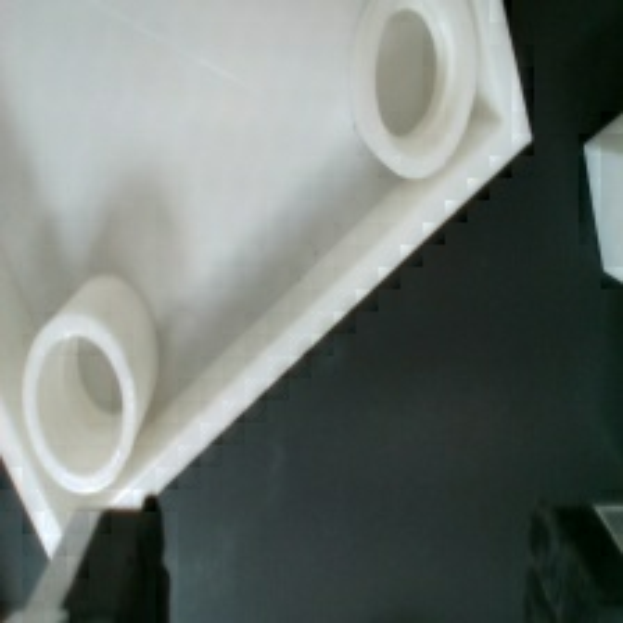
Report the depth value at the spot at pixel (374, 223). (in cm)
The depth is 14.7 cm.
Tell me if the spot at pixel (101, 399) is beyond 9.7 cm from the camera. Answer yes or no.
yes
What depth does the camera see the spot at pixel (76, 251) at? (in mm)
Looks like 152 mm.
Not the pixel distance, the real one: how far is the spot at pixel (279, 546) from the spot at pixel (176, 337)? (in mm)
That's roughly 63 mm.
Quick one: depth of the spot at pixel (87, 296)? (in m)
Roughly 0.140 m.
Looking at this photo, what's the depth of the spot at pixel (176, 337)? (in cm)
About 15.9 cm from the camera.
